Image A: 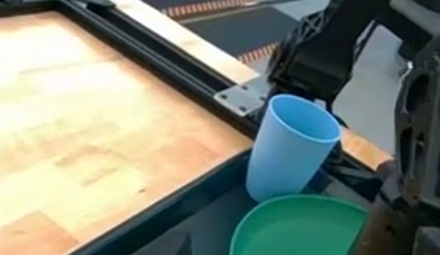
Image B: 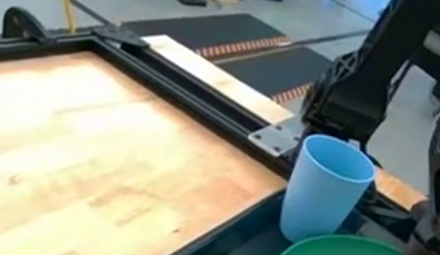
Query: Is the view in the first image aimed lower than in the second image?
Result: yes
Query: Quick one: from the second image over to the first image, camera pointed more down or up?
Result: down
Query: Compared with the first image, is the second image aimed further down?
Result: no
